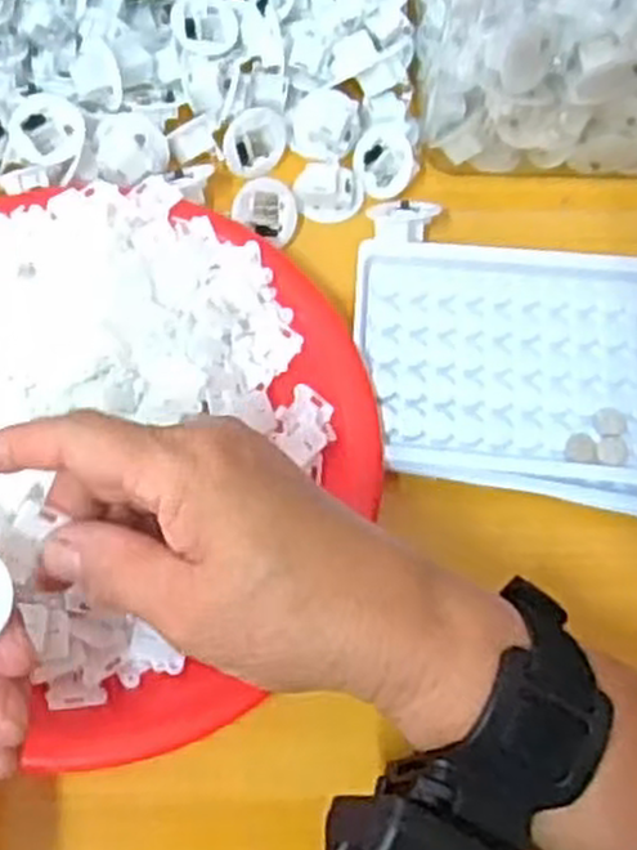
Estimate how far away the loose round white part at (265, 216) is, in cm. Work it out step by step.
Endpoints: (235, 195), (295, 235)
Physical size: about 3.2 cm
Size in the image = sqrt((295 - 235)^2 + (235 - 195)^2) = 72 px
Focal length: about 980 px
Depth = focal length * physical size / size in the image = 980 * 3.2 / 72 = 43.6 cm
